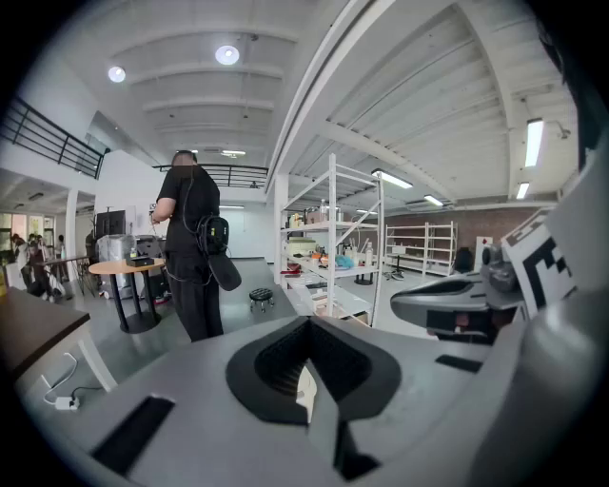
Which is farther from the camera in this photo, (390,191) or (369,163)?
(390,191)

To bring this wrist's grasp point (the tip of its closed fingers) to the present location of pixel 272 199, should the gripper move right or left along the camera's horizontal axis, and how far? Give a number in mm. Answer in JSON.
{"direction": "left", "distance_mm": 1208}

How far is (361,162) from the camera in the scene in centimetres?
254.7

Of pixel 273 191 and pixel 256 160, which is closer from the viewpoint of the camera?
pixel 273 191

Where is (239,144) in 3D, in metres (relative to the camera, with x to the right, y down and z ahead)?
(-3.113, -4.638, 5.468)

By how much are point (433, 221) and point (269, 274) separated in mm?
6187

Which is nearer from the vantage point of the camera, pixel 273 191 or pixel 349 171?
pixel 349 171

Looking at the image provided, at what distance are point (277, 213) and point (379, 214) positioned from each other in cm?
201.7

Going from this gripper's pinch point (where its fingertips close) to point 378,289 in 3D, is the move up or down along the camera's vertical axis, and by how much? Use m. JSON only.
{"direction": "down", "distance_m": 0.402}

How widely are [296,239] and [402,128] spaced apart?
2.246m

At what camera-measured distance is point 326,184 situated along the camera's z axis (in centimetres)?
139.1

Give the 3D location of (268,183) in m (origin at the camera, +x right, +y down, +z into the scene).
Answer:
(-1.109, -1.793, 3.915)

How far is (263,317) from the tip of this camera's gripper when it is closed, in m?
1.861

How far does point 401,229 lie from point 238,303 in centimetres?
636.7

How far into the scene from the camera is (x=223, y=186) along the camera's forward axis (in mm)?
4304

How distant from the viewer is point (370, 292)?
3.166m

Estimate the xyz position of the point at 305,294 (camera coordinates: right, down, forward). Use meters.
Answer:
(-0.014, 0.619, 1.732)

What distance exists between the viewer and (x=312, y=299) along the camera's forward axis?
4.331ft

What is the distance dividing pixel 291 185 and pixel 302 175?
1.212 feet

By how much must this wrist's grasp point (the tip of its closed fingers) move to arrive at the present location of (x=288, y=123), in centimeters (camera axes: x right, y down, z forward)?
(-26.1, -174.0, 152.6)

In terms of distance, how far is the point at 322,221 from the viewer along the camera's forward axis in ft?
4.334

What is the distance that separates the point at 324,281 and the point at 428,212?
5566 millimetres

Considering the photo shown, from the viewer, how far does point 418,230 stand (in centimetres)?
490.0

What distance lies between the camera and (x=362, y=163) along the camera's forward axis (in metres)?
2.582

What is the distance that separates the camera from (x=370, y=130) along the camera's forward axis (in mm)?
1638

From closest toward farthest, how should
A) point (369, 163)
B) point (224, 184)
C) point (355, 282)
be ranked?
point (369, 163), point (355, 282), point (224, 184)

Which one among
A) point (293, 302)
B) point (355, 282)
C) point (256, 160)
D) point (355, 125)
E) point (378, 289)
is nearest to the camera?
point (378, 289)
